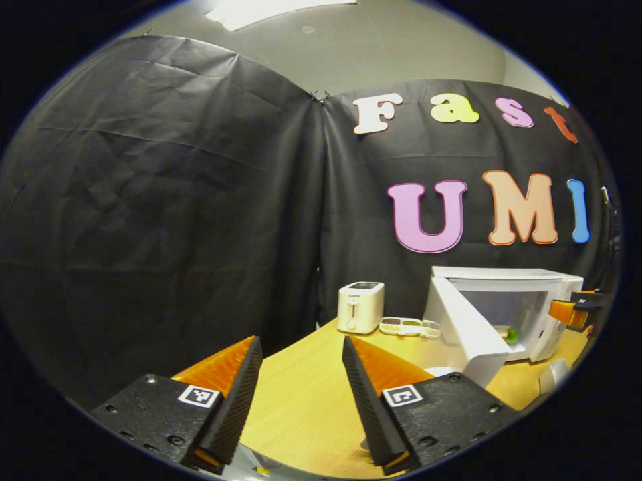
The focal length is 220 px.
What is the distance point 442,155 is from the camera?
0.69 metres

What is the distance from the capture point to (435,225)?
71.9cm

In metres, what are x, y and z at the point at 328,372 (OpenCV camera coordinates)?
(0.025, 0.321, 0.379)

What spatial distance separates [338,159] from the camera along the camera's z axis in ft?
3.12

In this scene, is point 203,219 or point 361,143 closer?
point 203,219

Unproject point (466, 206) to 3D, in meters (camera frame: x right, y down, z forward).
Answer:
(0.536, -0.144, 0.644)

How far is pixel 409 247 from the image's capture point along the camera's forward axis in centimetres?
77.1

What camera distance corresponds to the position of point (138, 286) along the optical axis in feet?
1.11

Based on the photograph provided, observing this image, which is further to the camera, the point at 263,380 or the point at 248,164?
the point at 248,164

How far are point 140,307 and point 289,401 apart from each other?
15.65 inches

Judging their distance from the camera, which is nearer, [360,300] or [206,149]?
[206,149]

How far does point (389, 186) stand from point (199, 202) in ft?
2.30

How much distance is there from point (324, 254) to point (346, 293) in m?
0.33

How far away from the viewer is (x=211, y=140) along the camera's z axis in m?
0.49

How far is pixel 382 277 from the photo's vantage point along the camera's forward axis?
0.82m

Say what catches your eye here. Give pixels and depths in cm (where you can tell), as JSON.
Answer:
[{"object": "small divided dish", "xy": [408, 326], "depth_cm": 61.9}, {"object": "white toaster", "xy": [361, 307], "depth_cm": 60.7}, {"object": "microwave", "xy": [515, 297]}]

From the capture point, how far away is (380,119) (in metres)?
0.85

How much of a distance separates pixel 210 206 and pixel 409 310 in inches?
31.85
